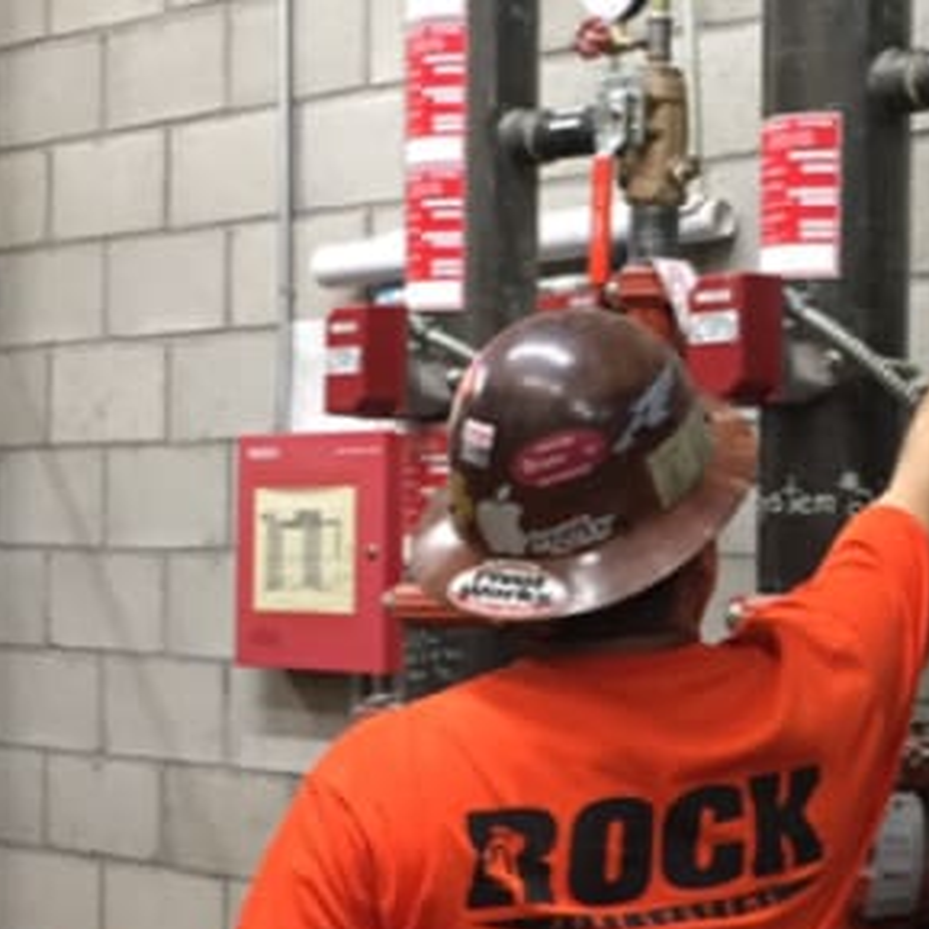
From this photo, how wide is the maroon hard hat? About 0.3 m.
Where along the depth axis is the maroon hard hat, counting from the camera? About 2.7 m.
